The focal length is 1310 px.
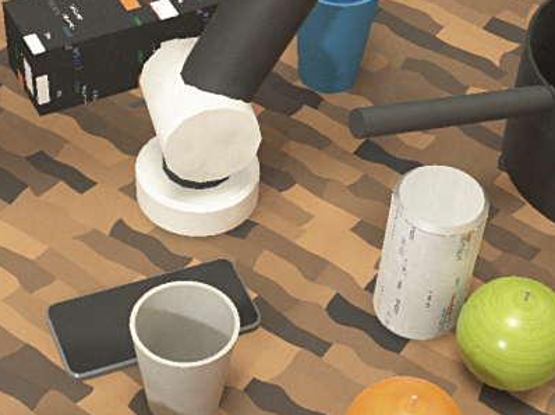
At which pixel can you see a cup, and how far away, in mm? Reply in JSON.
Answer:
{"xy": [184, 337], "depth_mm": 899}

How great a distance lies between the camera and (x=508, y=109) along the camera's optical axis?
0.961m

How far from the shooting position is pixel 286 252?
3.298ft

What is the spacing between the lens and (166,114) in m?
0.940

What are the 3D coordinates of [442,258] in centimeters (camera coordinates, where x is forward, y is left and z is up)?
(88.4, -11.2, -3.4)

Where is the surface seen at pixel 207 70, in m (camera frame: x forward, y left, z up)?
(0.929, 0.050, 0.097)

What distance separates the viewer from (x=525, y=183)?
1053 millimetres

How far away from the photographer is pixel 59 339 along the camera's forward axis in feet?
3.032

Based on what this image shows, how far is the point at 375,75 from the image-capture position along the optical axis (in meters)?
1.156

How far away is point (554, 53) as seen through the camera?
1116 millimetres

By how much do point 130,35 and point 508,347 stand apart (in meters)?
0.414

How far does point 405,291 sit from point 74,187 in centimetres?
28.8

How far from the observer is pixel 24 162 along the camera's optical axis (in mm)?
1054
